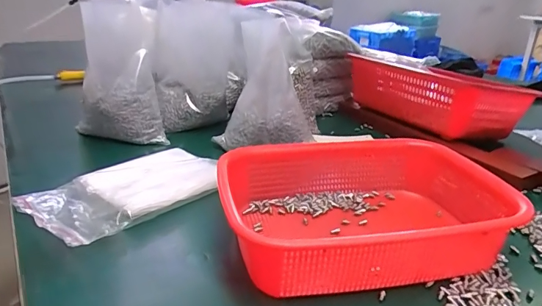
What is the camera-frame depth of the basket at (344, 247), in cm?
43.2
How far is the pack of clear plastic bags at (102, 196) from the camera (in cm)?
52.8
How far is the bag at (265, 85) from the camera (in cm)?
61.9
